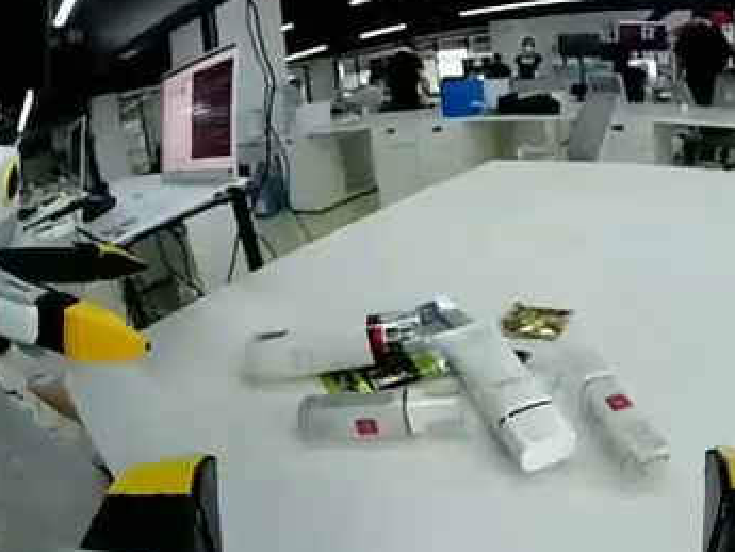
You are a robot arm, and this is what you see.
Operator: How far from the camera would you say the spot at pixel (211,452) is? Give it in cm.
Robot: 34.2 cm or so.
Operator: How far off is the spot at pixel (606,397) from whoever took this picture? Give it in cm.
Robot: Close to 26.2 cm.
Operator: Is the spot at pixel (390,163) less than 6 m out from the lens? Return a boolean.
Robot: True
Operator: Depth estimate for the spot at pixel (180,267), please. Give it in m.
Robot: It's 2.266 m away.
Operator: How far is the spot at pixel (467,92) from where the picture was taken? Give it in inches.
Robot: About 110.1 in from the camera.
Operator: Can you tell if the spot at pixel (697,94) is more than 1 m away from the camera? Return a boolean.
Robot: True
